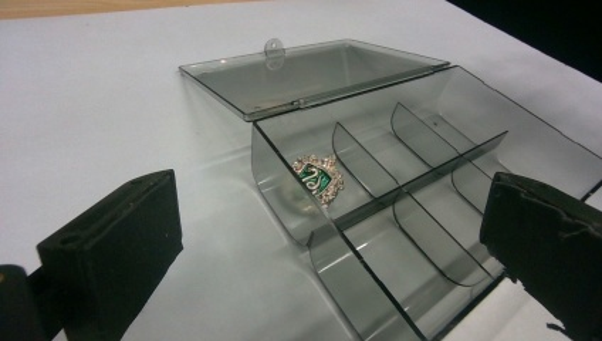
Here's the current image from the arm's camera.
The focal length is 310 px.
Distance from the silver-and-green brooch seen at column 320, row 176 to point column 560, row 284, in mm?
roughly 126 mm
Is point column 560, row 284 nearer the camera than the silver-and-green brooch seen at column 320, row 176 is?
yes
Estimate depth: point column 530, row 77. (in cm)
roughly 36.1 cm
